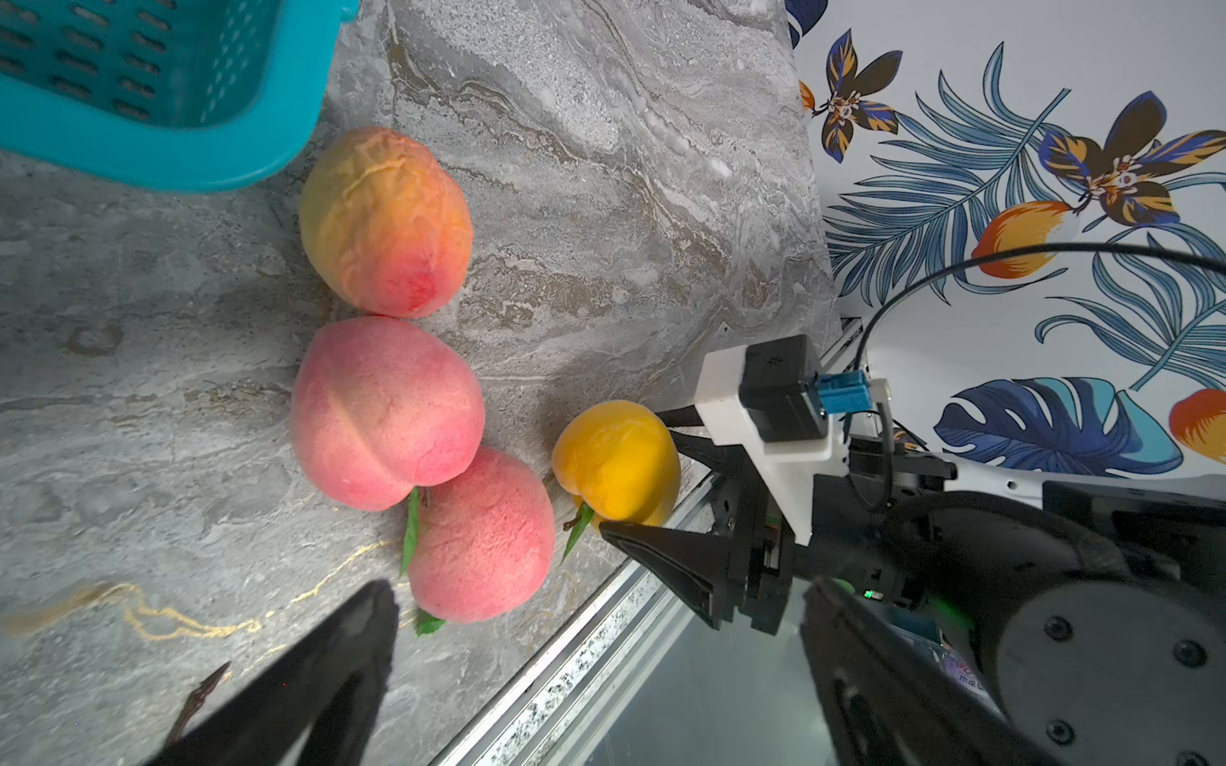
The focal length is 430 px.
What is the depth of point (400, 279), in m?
0.169
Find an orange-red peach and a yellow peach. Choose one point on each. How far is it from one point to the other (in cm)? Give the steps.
Orange-red peach: at (384, 221), depth ≈ 16.2 cm
Yellow peach: at (617, 462), depth ≈ 24.6 cm
Gap across the image ≈ 13.7 cm
Depth gap = 24.6 - 16.2 = 8.4 cm
Distance = √(gap across the image² + depth gap²) = √(13.7² + 8.4²) = 16.1 cm
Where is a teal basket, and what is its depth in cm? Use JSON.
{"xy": [167, 133], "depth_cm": 9.9}
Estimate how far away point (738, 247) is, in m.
0.428
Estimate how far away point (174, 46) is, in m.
0.171
